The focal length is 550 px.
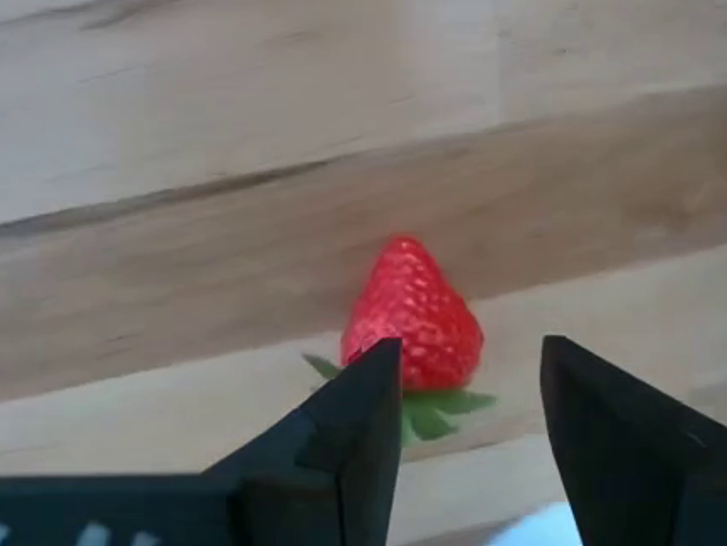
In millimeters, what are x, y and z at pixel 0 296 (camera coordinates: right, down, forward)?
(-81, 5, 132)

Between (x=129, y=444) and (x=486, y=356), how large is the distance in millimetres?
98

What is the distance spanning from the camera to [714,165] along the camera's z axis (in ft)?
0.419

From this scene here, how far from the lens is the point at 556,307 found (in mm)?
143

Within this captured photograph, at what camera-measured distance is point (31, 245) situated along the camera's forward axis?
12.7cm

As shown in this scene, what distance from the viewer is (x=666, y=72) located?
0.384 ft

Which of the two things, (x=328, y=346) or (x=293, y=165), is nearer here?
(x=293, y=165)

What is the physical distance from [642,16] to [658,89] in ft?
0.055

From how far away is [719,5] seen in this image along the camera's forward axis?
0.365ft

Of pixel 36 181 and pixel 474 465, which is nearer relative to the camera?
pixel 36 181

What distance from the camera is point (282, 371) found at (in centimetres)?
14.6

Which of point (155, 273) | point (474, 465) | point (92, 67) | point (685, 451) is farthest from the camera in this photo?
point (474, 465)

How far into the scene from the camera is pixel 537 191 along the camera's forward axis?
0.128m

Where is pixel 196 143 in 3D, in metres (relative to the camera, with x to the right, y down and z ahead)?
(-0.035, -0.027, 0.119)

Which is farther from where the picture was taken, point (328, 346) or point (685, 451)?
point (328, 346)

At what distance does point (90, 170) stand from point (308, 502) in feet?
0.316

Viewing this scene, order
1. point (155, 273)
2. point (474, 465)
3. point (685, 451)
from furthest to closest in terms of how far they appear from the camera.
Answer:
point (474, 465), point (155, 273), point (685, 451)

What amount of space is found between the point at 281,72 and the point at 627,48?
0.075 meters

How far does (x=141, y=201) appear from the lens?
12.4 centimetres

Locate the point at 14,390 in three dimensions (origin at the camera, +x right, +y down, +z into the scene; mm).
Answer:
(-85, 29, 143)

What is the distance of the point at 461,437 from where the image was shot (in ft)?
0.529

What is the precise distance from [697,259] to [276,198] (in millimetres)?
111

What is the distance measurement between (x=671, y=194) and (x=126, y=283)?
13.3cm
